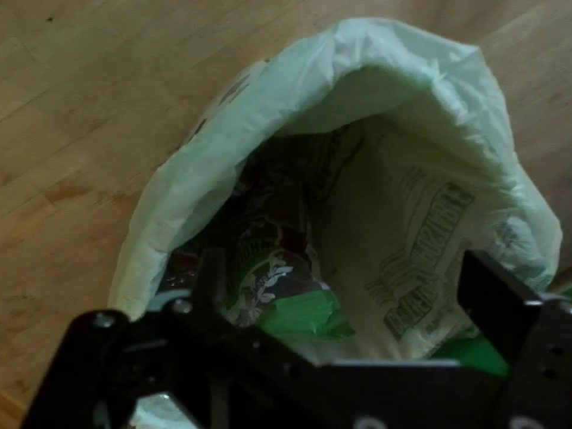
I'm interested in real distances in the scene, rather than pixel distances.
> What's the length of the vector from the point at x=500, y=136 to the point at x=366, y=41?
About 3.2 inches
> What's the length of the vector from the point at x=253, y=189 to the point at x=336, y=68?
About 7.6 inches
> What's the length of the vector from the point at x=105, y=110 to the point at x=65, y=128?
About 1.6 inches
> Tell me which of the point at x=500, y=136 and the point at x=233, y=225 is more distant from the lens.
The point at x=233, y=225
